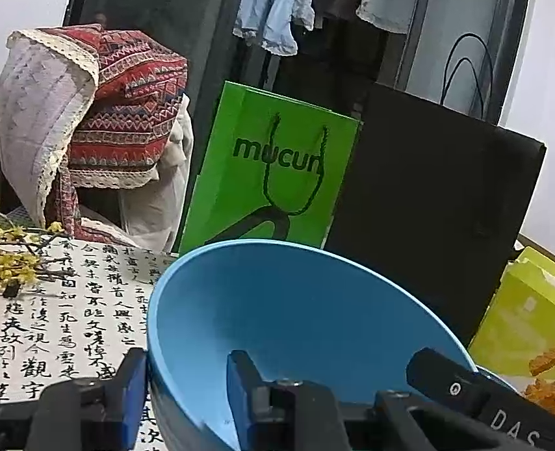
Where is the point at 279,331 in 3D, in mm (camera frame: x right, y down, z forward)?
(2, 53, 243)

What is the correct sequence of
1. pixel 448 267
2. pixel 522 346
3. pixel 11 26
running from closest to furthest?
pixel 522 346 < pixel 448 267 < pixel 11 26

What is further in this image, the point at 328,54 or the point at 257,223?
the point at 328,54

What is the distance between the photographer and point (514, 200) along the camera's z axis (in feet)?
2.020

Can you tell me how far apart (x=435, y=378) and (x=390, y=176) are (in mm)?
501

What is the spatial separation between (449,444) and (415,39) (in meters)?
2.627

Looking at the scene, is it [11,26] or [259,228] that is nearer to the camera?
[259,228]

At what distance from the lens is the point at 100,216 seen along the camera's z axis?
121.3cm

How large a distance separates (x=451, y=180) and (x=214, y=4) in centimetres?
171.8

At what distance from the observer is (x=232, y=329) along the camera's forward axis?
230 millimetres

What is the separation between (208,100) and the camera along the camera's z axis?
7.106 ft

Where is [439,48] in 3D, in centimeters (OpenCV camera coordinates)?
(94.3, -98.4, 251.8)

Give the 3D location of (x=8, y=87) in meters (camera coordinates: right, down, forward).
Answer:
(-0.624, -0.338, 0.995)

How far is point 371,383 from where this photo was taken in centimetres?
23.3

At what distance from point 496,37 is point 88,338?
2.888 m

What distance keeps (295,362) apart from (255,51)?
8.929 ft

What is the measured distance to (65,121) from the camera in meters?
0.943

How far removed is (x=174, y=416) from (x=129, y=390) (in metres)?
0.032

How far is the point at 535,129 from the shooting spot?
8.852 feet

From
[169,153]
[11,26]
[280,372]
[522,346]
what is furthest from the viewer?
[11,26]

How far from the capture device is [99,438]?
8.8cm

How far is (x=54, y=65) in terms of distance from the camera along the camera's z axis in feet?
3.229

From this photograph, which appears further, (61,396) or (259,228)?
(259,228)
